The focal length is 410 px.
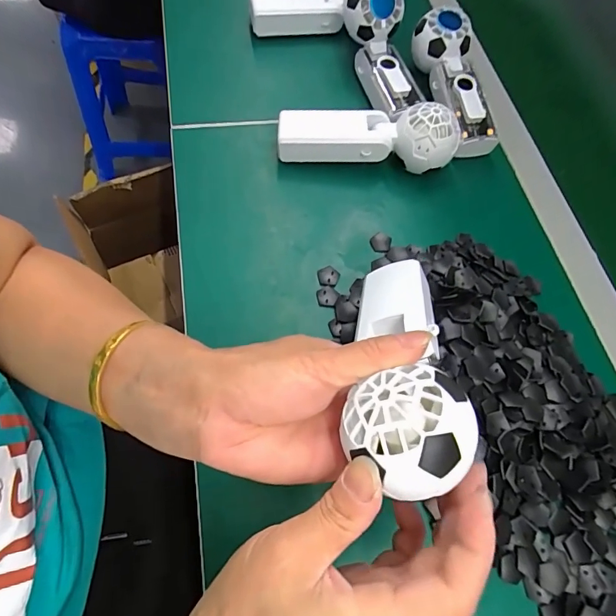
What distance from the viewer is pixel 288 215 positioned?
38.0cm

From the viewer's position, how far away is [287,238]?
14.57 inches

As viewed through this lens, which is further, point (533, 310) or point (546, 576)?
point (533, 310)

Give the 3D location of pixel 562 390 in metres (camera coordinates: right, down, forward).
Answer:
(0.198, 0.065, 0.316)

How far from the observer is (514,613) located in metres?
0.26

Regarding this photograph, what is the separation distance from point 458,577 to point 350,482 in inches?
2.07

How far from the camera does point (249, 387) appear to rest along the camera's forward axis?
0.596 ft

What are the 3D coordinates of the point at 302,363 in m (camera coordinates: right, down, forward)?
(-0.002, 0.026, 0.188)

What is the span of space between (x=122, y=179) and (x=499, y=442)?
848 mm

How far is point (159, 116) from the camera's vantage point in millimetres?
1426

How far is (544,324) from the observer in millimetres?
348

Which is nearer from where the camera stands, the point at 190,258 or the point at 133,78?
the point at 190,258

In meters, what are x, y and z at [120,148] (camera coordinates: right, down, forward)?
(-0.556, -0.474, 1.201)

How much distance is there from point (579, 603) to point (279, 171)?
0.41m

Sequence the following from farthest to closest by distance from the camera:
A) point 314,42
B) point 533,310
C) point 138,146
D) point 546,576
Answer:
point 138,146 → point 314,42 → point 533,310 → point 546,576

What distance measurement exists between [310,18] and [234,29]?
0.64 m

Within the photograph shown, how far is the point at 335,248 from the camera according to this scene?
1.211 ft

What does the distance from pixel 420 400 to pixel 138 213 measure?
3.101ft

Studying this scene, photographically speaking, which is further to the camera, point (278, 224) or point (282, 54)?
point (282, 54)

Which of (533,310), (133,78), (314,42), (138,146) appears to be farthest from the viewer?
(133,78)

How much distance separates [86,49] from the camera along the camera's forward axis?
950 mm

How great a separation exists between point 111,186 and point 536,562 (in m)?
0.91

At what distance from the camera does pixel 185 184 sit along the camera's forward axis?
1.267 ft
